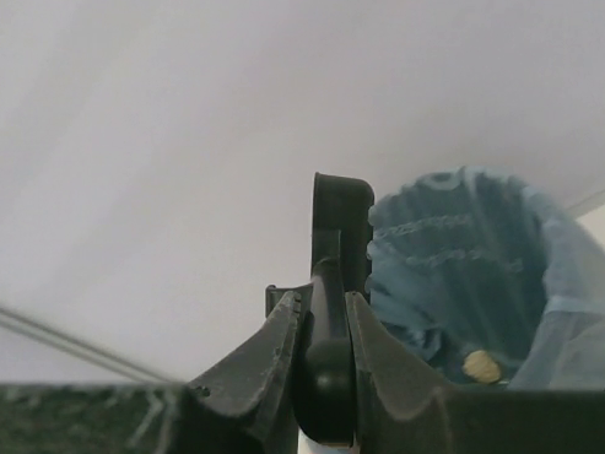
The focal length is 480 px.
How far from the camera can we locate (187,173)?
61.8 cm

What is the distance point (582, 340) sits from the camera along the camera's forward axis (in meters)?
0.239

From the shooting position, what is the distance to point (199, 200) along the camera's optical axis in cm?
64.8

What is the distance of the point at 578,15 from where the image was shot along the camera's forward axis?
1.443 feet

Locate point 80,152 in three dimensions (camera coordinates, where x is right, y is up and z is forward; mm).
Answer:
(-277, 92, 614)

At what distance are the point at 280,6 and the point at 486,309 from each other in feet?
1.159

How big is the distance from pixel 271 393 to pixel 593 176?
2.011ft

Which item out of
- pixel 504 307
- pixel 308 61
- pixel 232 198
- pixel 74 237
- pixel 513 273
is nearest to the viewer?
pixel 513 273

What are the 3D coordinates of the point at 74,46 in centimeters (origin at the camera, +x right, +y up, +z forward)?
(-23.8, 18.8, 51.7)

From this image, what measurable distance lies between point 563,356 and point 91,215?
0.634m

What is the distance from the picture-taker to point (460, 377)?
1.545 feet

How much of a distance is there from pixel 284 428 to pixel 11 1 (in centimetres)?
56.4

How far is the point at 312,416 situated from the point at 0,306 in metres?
0.952

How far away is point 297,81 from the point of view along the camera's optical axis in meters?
0.516

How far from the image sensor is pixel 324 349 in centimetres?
10.2

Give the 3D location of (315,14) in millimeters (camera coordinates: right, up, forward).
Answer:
(13, 204, 465)

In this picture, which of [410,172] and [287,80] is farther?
[410,172]

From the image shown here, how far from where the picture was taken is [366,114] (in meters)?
0.535

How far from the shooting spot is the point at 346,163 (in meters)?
0.585

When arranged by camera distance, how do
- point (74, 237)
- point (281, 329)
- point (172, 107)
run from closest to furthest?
point (281, 329), point (172, 107), point (74, 237)

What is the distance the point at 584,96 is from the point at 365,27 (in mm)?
246

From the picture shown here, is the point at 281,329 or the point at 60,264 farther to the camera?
the point at 60,264

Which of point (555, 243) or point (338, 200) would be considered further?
point (555, 243)
